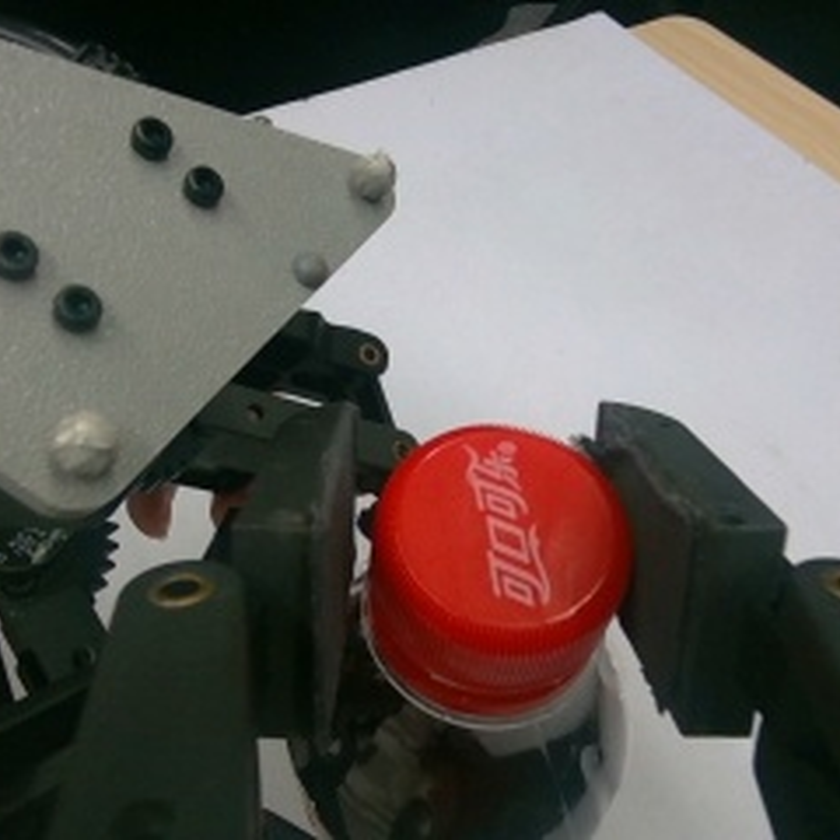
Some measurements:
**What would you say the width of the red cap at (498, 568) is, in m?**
0.034

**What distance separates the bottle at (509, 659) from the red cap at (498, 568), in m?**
0.012

